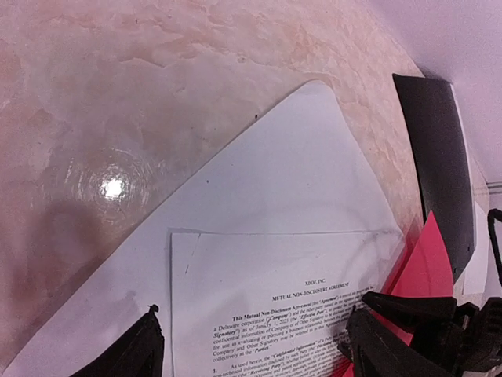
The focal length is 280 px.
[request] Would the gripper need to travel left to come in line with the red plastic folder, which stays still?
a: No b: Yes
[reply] a: No
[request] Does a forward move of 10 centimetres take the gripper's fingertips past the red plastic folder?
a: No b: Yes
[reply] a: No
